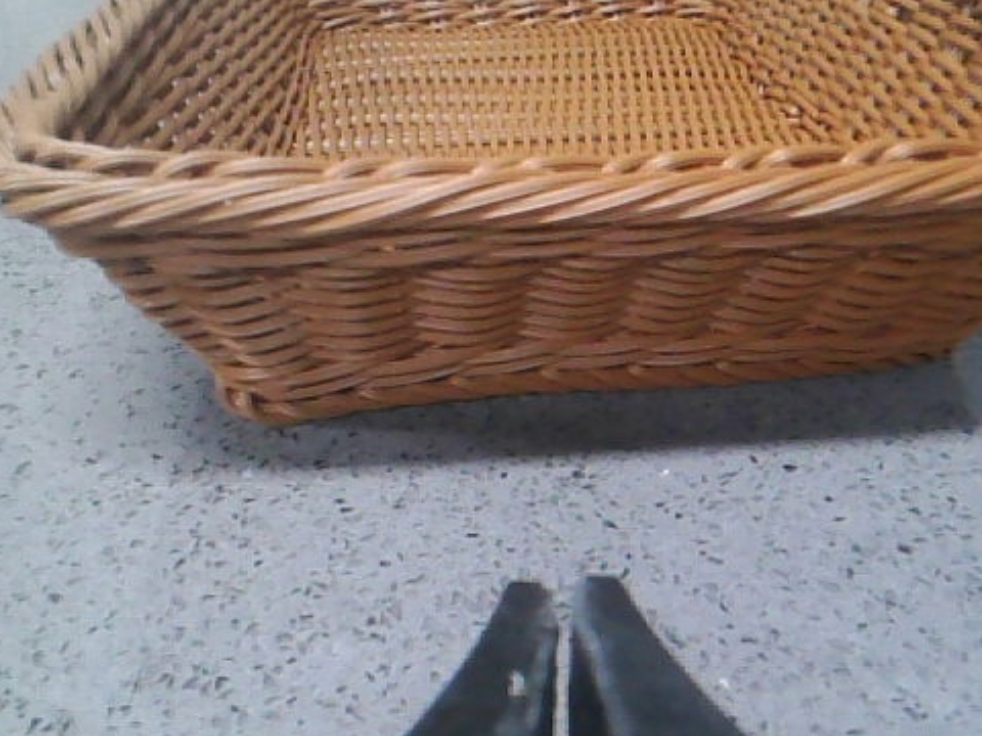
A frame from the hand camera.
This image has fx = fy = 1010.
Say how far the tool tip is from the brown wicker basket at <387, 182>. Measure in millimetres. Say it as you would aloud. ninety millimetres
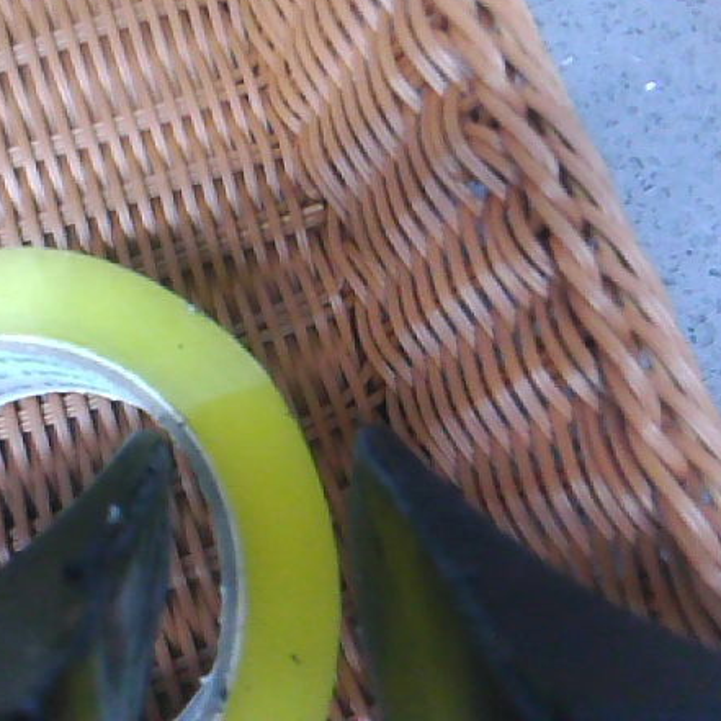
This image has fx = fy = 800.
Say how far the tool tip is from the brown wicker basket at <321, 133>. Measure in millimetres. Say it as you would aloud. one hundred one millimetres
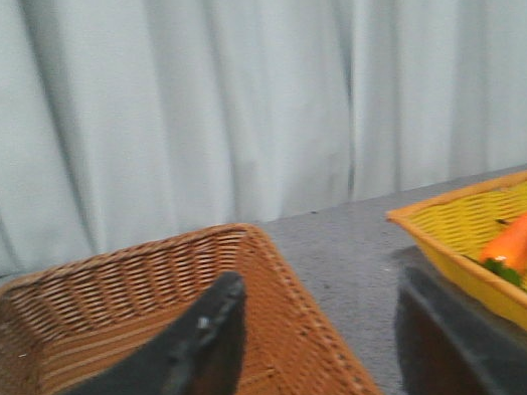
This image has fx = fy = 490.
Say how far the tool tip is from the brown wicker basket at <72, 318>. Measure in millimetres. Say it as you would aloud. four hundred fifteen millimetres
